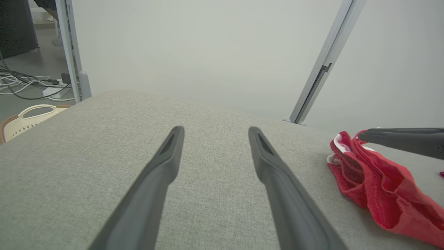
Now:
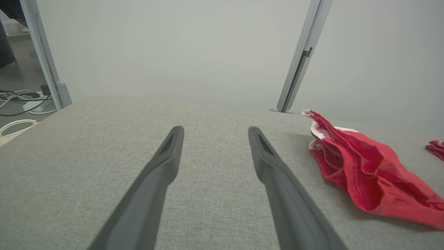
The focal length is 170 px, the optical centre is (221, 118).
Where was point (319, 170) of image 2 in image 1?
[336, 184]
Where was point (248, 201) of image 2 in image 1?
[269, 206]
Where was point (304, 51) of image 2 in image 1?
[323, 66]
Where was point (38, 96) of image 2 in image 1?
[57, 83]
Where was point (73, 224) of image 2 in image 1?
[105, 209]
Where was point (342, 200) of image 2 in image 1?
[359, 215]
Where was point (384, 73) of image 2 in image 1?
[401, 95]
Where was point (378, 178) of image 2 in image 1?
[398, 197]
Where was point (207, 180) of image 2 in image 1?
[229, 181]
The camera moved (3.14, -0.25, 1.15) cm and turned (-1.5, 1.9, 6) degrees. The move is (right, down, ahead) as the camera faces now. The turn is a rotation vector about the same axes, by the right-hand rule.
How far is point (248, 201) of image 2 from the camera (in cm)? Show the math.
Match in image 1: (269, 206)
Lens distortion: small
With the camera's turn undone = (269, 206) rotated by (1.5, -1.9, -6) degrees = (271, 195)
Shift in x = 271 - 248 = 23 px
Pixels from centre = 271 - 221 = 50 px
Depth = (focal length · move right - pixels from centre · move ahead) / shift = (170 · 3.14 - 50 · 1.15) / 23 = (533.8 - 57.5) / 23 = 476.3 / 23 = 20.7 cm
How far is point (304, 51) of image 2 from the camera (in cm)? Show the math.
Match in image 1: (323, 66)
Lens distortion: small
With the camera's turn undone = (323, 66) rotated by (1.5, -1.9, -6) degrees = (310, 52)
Shift in x = 310 - 304 = 6 px, too small to triangulate
Depth by eye ≈ 64.3 cm
